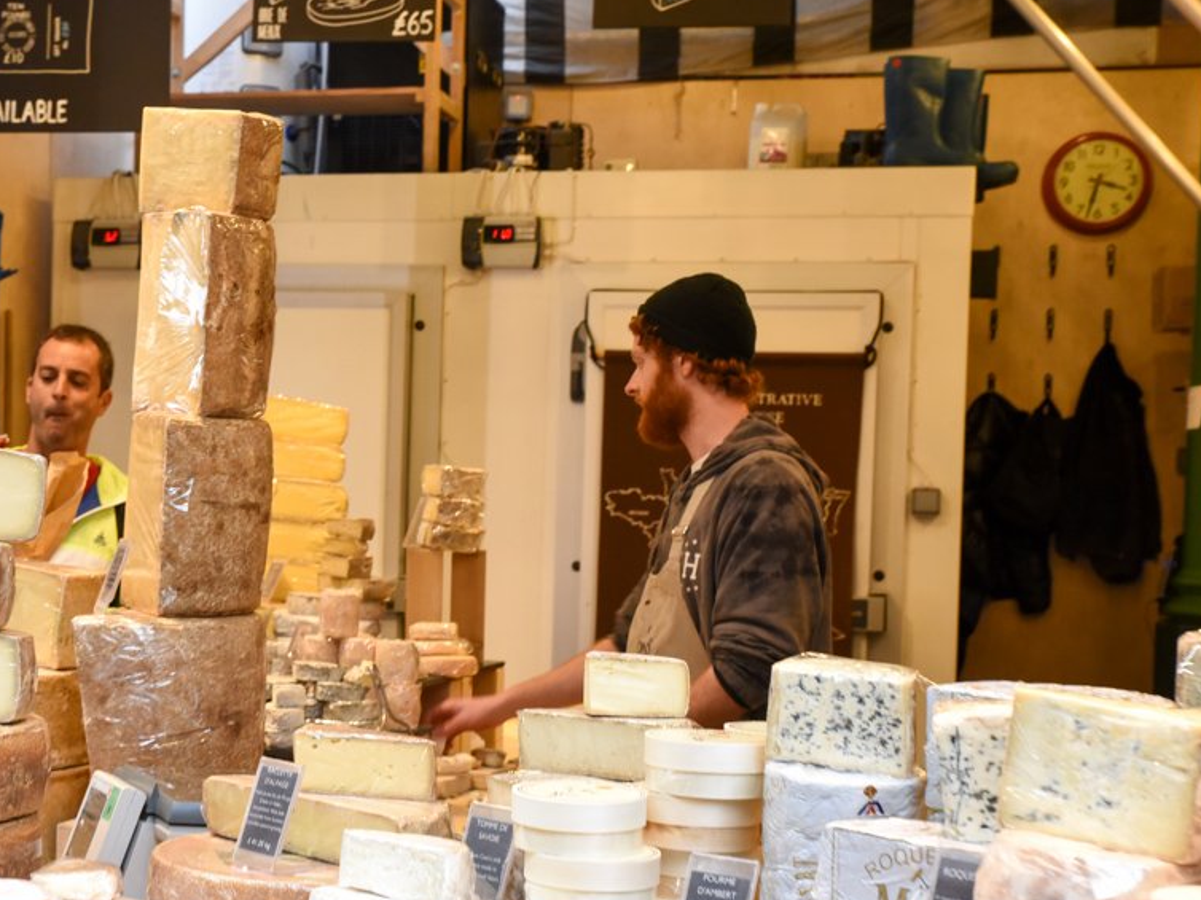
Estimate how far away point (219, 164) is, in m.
3.051
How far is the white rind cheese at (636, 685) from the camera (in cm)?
233.6
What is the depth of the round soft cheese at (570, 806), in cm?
193.0
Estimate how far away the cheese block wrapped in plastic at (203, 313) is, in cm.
301.2
